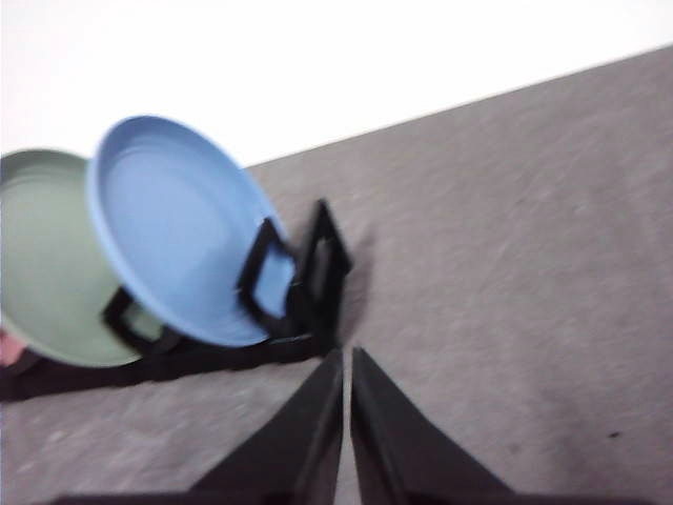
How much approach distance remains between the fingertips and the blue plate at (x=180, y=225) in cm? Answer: 26.2 centimeters
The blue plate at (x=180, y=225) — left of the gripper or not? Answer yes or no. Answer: yes
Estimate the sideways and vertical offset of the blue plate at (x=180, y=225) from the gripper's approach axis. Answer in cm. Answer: left by 13.4 centimeters / down by 4.8 centimeters
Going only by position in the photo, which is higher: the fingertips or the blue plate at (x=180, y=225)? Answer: the blue plate at (x=180, y=225)
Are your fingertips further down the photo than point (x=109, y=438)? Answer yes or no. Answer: no
